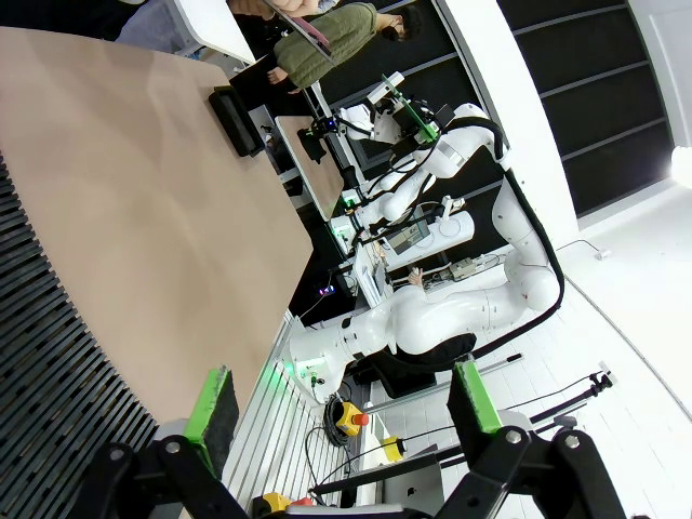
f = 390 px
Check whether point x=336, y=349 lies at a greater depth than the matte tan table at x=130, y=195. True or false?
true
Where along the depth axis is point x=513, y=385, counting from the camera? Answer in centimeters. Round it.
317 cm
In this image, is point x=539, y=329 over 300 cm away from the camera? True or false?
true
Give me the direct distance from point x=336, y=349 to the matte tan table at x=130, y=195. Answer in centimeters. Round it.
70 cm
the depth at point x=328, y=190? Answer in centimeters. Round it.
234 cm
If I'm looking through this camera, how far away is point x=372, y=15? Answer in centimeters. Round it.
224 cm
